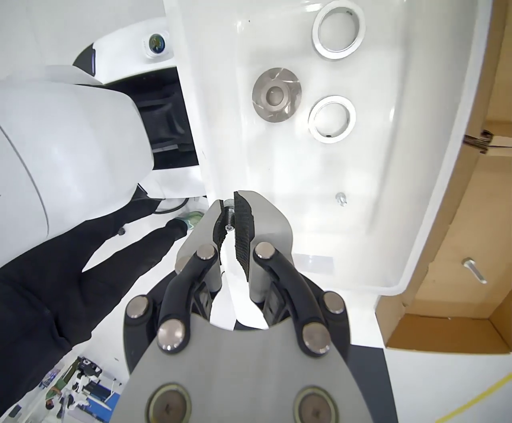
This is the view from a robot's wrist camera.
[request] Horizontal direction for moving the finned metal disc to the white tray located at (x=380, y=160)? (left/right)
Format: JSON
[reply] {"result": "right"}
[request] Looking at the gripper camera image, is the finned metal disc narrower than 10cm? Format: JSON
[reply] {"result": true}
